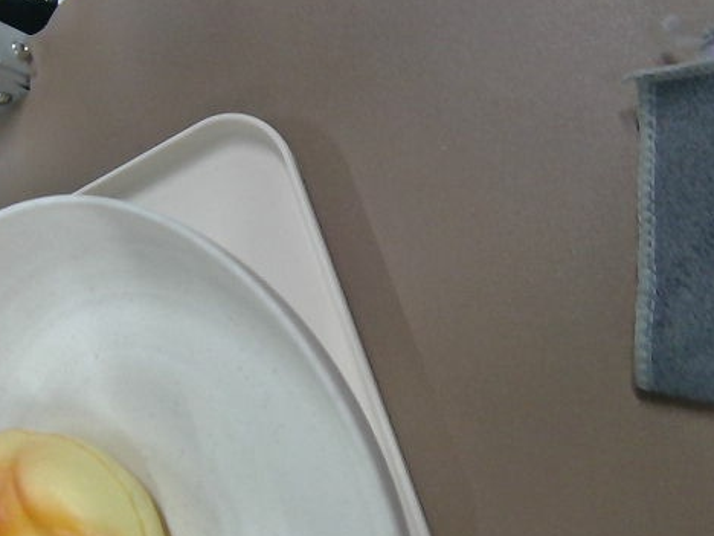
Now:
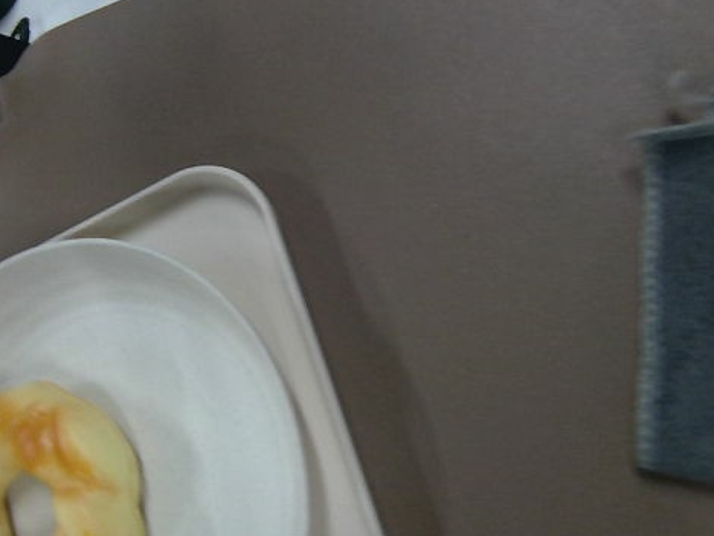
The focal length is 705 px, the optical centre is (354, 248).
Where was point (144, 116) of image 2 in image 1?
[170, 69]
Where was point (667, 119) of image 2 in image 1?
[661, 61]
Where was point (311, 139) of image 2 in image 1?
[327, 87]
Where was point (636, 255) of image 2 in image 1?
[630, 190]
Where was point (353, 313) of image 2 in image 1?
[366, 249]
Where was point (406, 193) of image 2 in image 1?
[416, 136]
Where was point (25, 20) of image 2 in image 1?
out of view
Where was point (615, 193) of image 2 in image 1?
[611, 132]
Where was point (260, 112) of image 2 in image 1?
[278, 62]
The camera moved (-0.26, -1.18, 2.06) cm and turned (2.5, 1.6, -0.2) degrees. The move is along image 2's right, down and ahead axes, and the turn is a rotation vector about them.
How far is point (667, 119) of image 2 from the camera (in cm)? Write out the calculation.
Same point in image 1: (661, 61)
Lens distortion: small
Without the rotation = (661, 61) rotated by (-2.5, -1.6, 0.2) degrees = (635, 97)
Shift in x = 635 - 667 = -32 px
Pixels from centre = 635 - 354 = 281 px
Depth = (focal length * move right - pixels from centre * move ahead) / shift = (705 * (-0.26) - 281 * 2.06) / (-32) = (-183.3 - 578.86) / (-32) = -762.16 / (-32) = 23.8 cm
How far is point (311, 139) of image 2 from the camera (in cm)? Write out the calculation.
Same point in image 1: (327, 87)
Lens distortion: small
Without the rotation = (327, 87) rotated by (-2.5, -1.6, 0.2) degrees = (308, 119)
Shift in y = 119 - 139 = -20 px
Pixels from centre = 119 - 248 = -129 px
Depth = (focal length * move down - pixels from centre * move ahead) / shift = (705 * (-1.18) - (-129) * 2.06) / (-20) = (-831.9 - (-265.74)) / (-20) = -566.16 / (-20) = 28.3 cm
